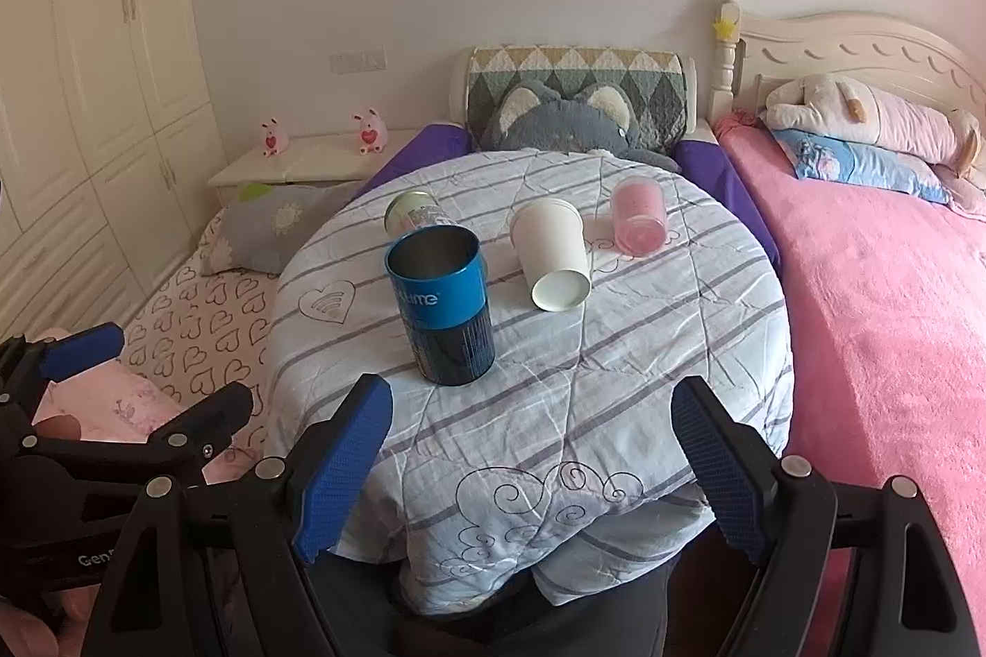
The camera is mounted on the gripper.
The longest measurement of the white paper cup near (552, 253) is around 0.110 meters.
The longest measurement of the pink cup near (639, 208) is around 0.085 meters.
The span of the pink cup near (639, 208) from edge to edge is 0.059 meters.
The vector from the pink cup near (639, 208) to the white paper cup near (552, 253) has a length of 0.118 meters.
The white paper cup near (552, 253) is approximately 0.062 meters in width.
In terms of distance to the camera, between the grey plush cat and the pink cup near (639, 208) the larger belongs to the grey plush cat.
